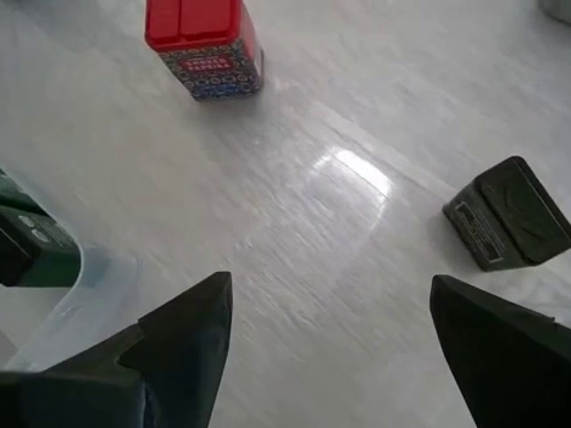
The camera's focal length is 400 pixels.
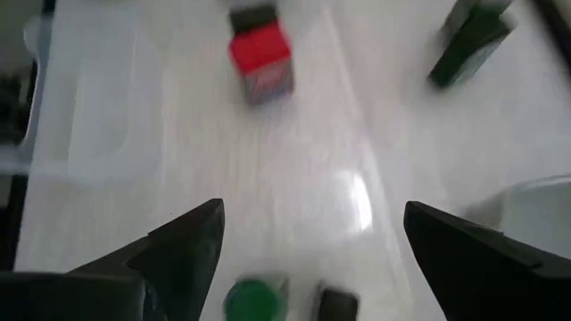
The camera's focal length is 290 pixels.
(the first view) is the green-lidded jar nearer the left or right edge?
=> left
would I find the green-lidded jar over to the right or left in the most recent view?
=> right
